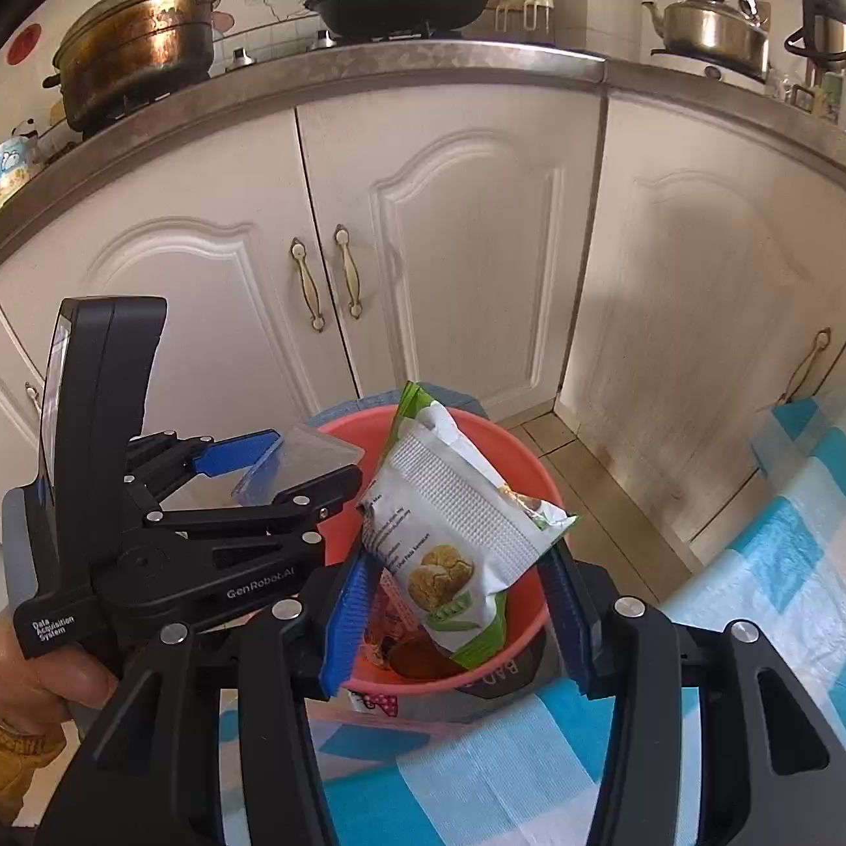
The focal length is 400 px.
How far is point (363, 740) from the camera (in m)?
0.17
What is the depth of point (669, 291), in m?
0.48
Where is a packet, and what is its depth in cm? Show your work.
Location: (445, 524)
Edge pixels: (397, 585), (494, 469)
Apparent size = √((494 − 397)² + (585 − 469)²) = 151 px
Physical size ≈ 3.9 cm
Depth = focal length × physical size / apparent size = 400 × 3.9 / 151 = 10.3 cm
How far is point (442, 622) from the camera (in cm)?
9.6
